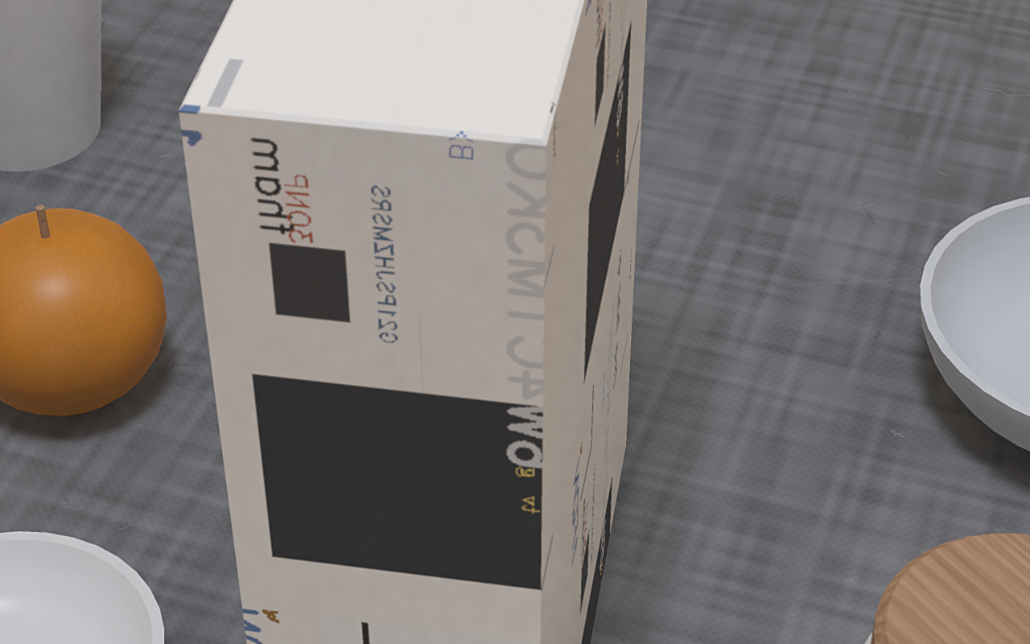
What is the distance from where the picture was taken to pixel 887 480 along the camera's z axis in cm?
60.2

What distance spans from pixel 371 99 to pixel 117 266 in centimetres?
26.4

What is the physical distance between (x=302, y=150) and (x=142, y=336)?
264 mm

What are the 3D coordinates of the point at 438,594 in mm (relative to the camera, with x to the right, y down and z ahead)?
(-15, 54, 415)

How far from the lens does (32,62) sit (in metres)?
0.681

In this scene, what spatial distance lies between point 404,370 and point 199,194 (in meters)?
0.049

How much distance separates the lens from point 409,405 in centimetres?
38.3

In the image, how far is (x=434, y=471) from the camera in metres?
0.393

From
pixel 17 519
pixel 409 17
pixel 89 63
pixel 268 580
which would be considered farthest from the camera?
pixel 89 63

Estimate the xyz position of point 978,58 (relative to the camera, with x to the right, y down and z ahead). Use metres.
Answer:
(0.169, -0.096, 0.766)

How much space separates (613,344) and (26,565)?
170 millimetres

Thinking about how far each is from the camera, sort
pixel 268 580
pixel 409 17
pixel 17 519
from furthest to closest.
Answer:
1. pixel 17 519
2. pixel 268 580
3. pixel 409 17

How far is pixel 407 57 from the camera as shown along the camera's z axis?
1.174ft

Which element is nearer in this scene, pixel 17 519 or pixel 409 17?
pixel 409 17

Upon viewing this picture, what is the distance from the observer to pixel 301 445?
15.52 inches

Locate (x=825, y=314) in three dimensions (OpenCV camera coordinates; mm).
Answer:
(97, -2, 657)

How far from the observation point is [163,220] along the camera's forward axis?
27.29 inches

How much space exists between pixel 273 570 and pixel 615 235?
0.127 meters

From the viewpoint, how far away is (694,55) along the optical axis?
2.516 ft

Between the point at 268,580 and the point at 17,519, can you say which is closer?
the point at 268,580

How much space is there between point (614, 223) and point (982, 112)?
29.4 centimetres

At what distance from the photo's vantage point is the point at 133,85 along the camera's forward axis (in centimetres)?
75.3

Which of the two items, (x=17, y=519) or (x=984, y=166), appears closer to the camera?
(x=17, y=519)
